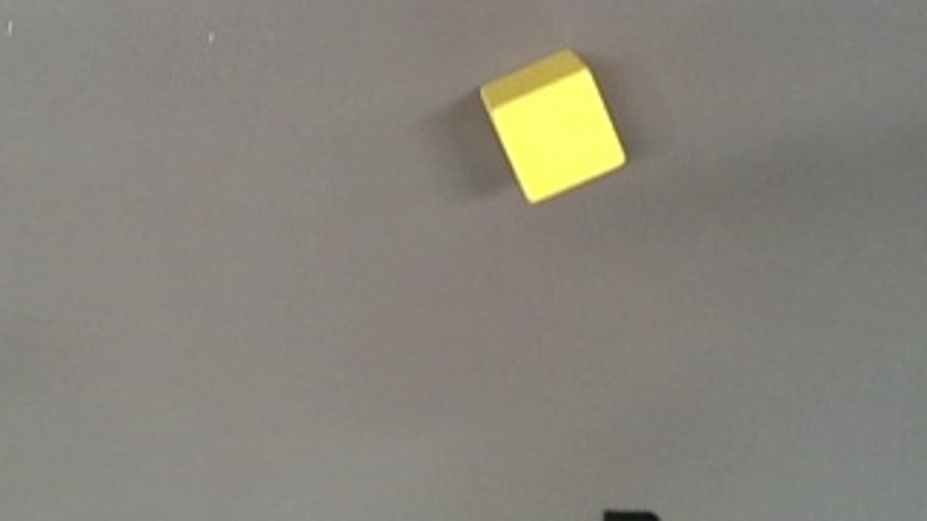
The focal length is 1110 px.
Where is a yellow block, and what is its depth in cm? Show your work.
Pixel: (553, 118)
Edge pixels: (528, 65), (580, 183)
Size in pixels = sqrt((580 - 528)**2 + (183 - 65)**2) = 129 px
Real size ~ 6.1 cm
Distance from the camera = focal length * real size / size in pixels = 1110 * 6.1 / 129 = 52.5 cm
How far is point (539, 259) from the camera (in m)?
0.58
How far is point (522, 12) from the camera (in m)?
0.54
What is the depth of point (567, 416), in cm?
60.3
